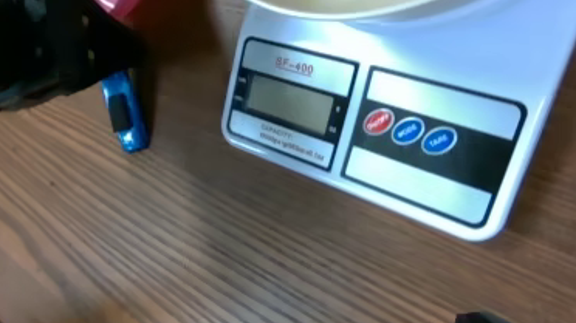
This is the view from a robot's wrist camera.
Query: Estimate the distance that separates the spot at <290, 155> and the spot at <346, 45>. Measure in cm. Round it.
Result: ~6 cm.
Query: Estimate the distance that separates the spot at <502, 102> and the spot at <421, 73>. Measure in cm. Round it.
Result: ~3 cm.
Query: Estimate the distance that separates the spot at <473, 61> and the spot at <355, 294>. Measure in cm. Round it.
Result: ~13 cm.
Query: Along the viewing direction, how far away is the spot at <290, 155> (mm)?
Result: ~266 mm.
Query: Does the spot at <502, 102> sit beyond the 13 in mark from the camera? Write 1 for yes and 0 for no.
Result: 0
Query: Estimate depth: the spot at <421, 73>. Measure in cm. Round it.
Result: ~23 cm.
